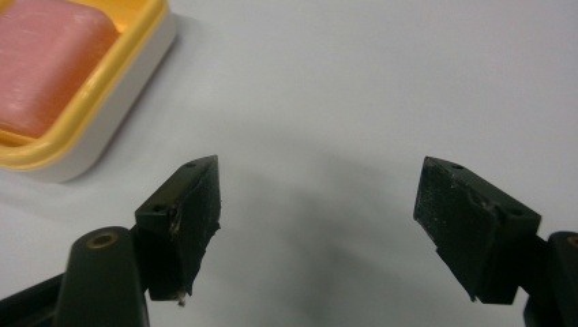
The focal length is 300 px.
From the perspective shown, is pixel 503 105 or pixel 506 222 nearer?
pixel 506 222

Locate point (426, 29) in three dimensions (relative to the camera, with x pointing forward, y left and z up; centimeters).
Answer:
(21.8, -10.2, 9.9)

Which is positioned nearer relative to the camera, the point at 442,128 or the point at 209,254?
the point at 209,254

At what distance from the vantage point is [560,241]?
0.063 m

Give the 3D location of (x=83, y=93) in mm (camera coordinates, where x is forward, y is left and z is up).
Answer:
(142, 99, 34)

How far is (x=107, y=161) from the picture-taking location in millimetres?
168

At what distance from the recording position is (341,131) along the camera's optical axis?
180mm

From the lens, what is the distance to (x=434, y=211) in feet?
0.300

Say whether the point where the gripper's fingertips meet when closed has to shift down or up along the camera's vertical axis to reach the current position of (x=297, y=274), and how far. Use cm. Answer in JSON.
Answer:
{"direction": "down", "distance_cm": 4.8}

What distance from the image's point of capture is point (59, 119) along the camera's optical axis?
0.443ft

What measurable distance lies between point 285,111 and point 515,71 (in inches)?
6.42

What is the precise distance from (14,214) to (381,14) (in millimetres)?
265

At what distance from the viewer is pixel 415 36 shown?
0.215m

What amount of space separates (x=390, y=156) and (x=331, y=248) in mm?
65

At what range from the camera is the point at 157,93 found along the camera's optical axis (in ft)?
0.616

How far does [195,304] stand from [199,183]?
0.084m

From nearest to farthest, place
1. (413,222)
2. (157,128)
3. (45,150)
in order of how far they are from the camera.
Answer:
(45,150)
(413,222)
(157,128)

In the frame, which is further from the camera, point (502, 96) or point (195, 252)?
point (502, 96)

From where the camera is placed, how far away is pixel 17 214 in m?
0.154

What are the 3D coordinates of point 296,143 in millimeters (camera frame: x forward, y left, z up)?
(175, -5, 11)

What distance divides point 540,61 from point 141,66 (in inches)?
10.45

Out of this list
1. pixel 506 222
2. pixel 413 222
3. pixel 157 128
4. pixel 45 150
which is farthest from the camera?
pixel 157 128

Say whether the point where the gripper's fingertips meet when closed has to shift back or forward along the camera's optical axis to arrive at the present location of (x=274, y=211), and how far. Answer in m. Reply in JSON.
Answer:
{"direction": "forward", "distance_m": 0.046}

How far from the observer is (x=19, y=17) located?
155mm

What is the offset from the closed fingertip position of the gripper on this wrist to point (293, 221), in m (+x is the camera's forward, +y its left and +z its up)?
(0.044, 0.006, -0.024)

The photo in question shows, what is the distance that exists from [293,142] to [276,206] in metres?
0.040

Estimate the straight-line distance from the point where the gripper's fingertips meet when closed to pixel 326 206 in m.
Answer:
0.052
